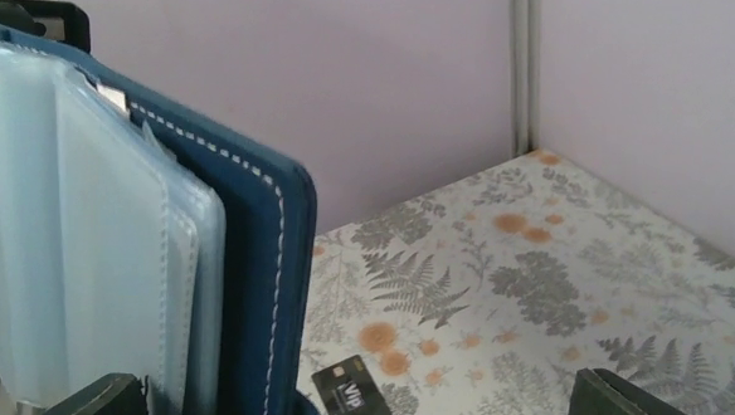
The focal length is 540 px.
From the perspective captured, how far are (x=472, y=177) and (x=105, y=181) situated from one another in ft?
2.369

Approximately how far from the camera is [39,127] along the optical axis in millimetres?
113

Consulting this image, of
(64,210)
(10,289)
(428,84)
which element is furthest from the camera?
(428,84)

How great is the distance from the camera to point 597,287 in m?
0.582

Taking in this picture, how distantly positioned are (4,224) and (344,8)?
0.572 metres

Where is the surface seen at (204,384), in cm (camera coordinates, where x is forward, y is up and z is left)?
(8.5, -2.8, 2.6)

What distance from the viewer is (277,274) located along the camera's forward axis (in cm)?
7.7

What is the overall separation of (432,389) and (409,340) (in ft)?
0.214

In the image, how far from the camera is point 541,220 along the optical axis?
687 mm

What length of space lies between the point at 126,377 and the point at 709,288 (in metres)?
0.611

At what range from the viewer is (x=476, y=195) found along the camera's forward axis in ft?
2.469

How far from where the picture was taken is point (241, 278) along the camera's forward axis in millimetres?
82

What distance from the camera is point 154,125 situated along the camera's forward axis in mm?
94

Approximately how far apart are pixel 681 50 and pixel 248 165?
0.606 m

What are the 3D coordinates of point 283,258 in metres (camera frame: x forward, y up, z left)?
(0.076, -0.007, 0.012)

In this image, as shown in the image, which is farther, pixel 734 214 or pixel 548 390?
pixel 734 214

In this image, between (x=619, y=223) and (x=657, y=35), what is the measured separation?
218mm

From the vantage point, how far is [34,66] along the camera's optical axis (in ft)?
0.357

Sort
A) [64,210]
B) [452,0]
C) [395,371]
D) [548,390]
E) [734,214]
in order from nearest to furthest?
[64,210], [548,390], [395,371], [734,214], [452,0]

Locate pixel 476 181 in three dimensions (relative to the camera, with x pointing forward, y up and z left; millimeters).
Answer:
(779, 37, -155)

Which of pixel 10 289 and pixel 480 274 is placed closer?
pixel 10 289

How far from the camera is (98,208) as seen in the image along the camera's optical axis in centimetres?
10.1

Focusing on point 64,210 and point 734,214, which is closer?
point 64,210
